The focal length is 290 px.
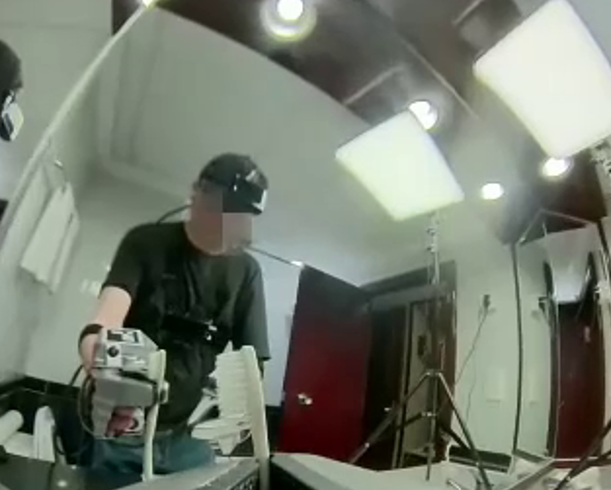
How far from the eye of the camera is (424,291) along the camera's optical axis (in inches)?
76.05

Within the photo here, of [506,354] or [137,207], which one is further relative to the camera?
[137,207]

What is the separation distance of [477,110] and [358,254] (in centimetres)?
148.3

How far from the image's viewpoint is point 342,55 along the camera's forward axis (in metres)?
0.851

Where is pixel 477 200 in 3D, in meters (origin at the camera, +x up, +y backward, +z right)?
(0.223, -1.296, 0.775)

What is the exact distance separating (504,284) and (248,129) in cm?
152.7

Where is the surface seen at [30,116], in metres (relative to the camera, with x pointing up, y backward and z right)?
(0.373, -0.552, -0.670)

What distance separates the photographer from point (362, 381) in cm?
197.5

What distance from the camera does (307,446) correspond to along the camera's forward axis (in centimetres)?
153.1

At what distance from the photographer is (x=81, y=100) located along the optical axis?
2.873 feet

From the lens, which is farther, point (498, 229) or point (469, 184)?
point (498, 229)

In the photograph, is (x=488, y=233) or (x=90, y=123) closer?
(x=90, y=123)

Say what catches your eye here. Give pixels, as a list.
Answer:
- white toothbrush (244, 399)

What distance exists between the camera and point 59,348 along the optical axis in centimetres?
108.2

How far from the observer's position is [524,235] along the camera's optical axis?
4.699ft

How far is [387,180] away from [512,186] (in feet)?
1.971

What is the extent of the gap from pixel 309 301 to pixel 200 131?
119.5 centimetres

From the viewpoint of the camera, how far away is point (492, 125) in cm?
95.3
